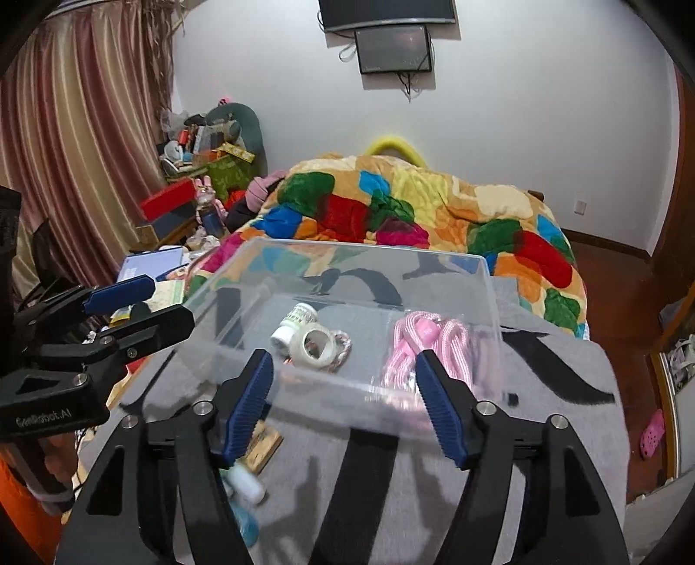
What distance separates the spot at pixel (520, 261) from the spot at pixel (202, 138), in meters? 1.871
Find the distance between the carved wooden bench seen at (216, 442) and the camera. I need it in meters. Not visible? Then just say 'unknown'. unknown
